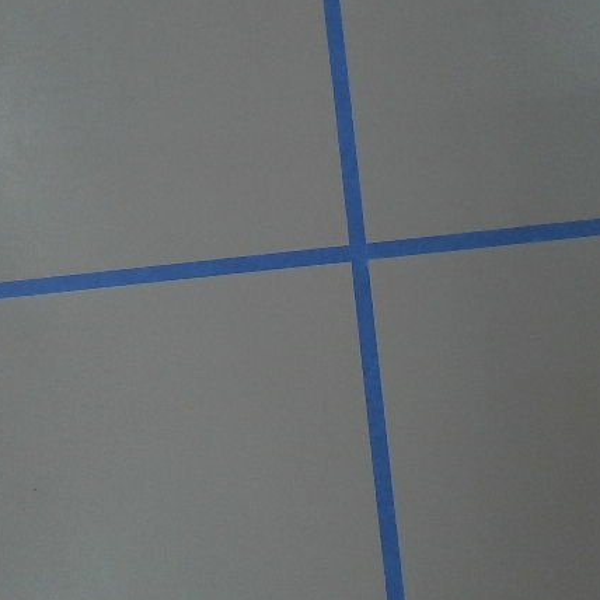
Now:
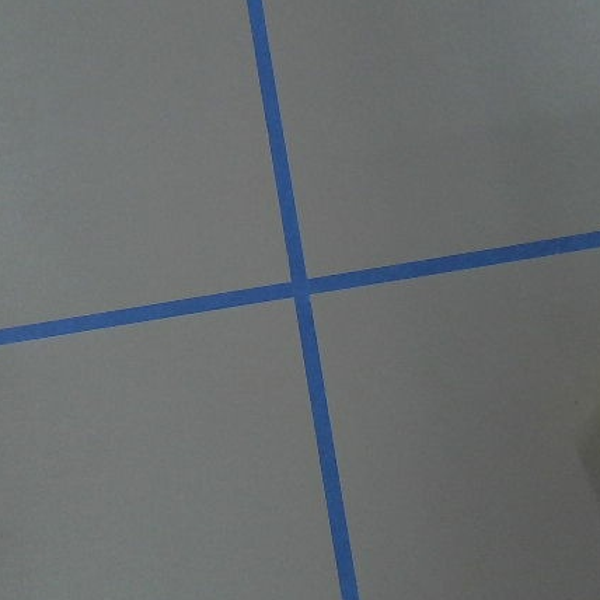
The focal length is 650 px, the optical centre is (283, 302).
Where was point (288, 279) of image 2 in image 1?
[346, 242]
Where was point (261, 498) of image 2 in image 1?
[306, 468]
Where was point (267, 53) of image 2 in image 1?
[335, 1]
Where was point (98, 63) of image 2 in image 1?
[156, 2]
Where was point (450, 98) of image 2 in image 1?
[529, 60]
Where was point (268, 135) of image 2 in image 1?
[332, 88]
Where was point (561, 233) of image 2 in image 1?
out of view
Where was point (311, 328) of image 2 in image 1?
[368, 295]
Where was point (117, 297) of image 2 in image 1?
[164, 251]
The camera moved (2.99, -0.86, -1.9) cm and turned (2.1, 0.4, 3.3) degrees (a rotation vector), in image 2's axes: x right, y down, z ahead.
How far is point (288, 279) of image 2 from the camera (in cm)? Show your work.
Match in image 1: (346, 242)
Lens distortion: small
Corrected for the turn = (346, 242) rotated by (-2.1, -0.4, -3.3) degrees = (338, 263)
Disparity in x = 338 - 288 = 50 px
Pixels from centre = 338 - 283 = 55 px
Depth = (focal length × move right - pixels from centre × move ahead) / disparity = (650 × 2.99 - 55 × (-1.9)) / 50 = (1943.5 - (-104.5)) / 50 = 2048 / 50 = 41.0 cm
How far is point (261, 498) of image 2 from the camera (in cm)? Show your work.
Match in image 1: (306, 468)
Lens distortion: small
Corrected for the turn = (306, 468) rotated by (-2.1, -0.4, -3.3) degrees = (312, 492)
Disparity in x = 312 - 261 = 51 px
Pixels from centre = 312 - 283 = 29 px
Depth = (focal length × move right - pixels from centre × move ahead) / disparity = (650 × 2.99 - 29 × (-1.9)) / 51 = (1943.5 - (-55.1)) / 51 = 1998.6 / 51 = 39.2 cm
